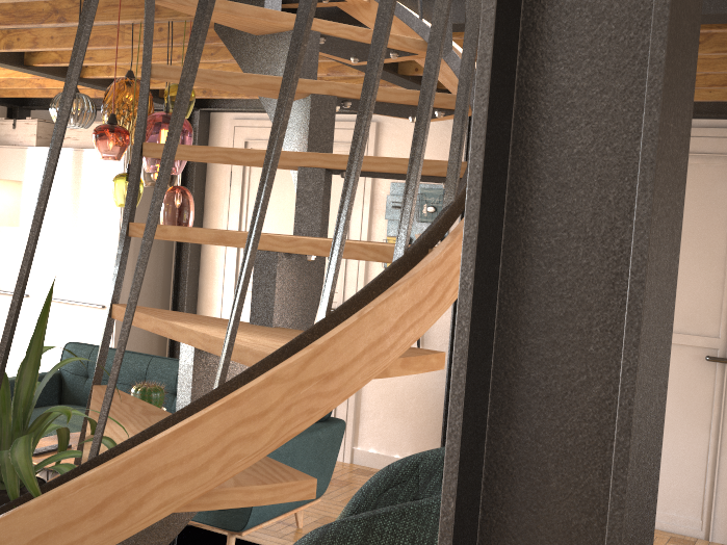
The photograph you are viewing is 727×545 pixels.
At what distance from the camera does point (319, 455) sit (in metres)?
4.61

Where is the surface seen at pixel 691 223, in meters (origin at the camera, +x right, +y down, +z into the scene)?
(1.85, -0.28, 5.21)

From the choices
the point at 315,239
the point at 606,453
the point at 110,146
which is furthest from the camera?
the point at 110,146

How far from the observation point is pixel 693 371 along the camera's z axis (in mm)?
5211

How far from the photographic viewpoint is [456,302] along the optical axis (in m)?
5.78

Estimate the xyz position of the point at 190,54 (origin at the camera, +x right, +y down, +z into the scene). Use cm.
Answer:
(-31, -40, 167)

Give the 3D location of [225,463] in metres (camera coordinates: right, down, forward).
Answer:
(-0.25, 0.34, 1.66)

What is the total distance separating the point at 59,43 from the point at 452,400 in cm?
443

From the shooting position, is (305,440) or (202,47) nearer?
(202,47)

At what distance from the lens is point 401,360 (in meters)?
1.94

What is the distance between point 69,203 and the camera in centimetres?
667

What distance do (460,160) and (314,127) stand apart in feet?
2.20

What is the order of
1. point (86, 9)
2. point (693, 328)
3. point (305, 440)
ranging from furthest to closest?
1. point (693, 328)
2. point (305, 440)
3. point (86, 9)

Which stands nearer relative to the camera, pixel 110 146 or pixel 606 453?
pixel 606 453

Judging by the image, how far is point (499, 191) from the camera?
73cm

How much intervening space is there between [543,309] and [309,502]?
13.8 feet

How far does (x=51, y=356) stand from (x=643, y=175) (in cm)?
665

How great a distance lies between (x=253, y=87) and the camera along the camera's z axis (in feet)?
8.79

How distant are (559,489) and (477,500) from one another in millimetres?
67

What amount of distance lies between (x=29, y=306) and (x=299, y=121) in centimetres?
469

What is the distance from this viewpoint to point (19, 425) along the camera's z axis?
180 centimetres

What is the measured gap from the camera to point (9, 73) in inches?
233
